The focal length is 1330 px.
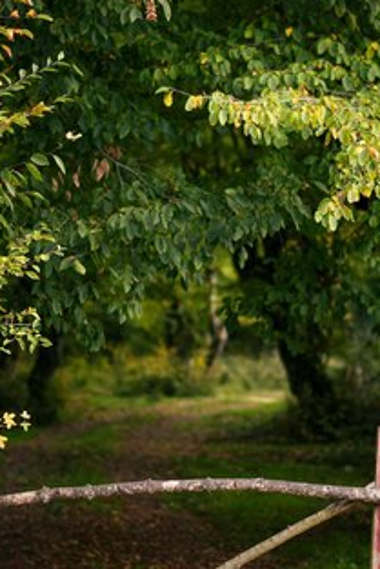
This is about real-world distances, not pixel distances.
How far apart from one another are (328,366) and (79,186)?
1667cm

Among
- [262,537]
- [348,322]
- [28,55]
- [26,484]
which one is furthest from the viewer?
[348,322]

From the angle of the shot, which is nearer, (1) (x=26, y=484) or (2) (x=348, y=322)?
(1) (x=26, y=484)

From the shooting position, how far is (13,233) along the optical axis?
31.5ft

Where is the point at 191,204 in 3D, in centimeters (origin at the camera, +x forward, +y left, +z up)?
(1118, -2, 67)

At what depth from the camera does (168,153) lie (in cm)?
1693

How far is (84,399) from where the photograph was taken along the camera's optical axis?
33.1 m

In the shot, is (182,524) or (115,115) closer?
(115,115)

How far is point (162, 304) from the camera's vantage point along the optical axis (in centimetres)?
3136

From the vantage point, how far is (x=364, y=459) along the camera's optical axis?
22.5m

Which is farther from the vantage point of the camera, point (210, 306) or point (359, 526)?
point (210, 306)

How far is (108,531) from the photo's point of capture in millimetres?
17165

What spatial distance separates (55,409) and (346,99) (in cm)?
1846

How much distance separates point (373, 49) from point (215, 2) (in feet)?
11.0

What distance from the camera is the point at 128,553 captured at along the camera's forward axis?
15858mm

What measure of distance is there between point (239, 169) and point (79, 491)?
6.51m

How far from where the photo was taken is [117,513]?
18.4 metres

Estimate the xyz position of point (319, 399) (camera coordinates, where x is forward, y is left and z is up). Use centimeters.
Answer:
(2544, -247, -219)

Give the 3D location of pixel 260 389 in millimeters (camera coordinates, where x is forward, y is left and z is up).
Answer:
(36159, -1927, -2863)

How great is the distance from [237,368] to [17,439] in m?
12.5

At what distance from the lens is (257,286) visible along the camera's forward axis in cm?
1439

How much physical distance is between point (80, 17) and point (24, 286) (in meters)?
3.03

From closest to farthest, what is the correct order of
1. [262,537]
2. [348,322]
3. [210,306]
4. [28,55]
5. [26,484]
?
[28,55] < [262,537] < [26,484] < [348,322] < [210,306]
